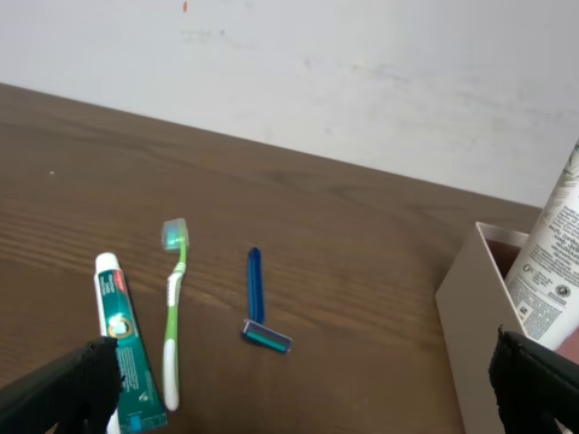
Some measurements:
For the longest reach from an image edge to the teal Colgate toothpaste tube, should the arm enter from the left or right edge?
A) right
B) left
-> A) right
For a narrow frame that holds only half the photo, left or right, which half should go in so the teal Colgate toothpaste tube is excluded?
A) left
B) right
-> B) right
